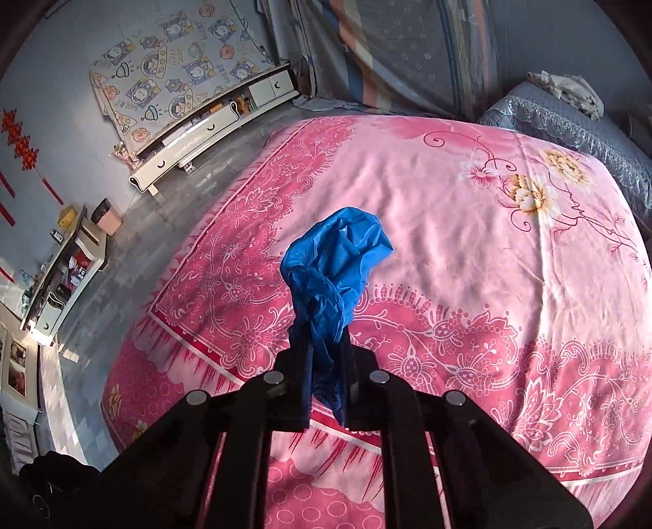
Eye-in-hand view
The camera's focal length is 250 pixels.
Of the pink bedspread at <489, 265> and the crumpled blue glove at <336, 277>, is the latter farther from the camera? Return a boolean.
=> False
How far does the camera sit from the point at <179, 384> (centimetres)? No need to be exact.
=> 21 centimetres.
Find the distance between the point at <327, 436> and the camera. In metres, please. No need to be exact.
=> 0.16 metres.
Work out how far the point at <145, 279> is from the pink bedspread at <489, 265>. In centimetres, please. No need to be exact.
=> 180 centimetres.
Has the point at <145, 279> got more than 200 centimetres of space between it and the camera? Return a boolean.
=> False
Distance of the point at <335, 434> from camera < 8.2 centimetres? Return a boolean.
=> False
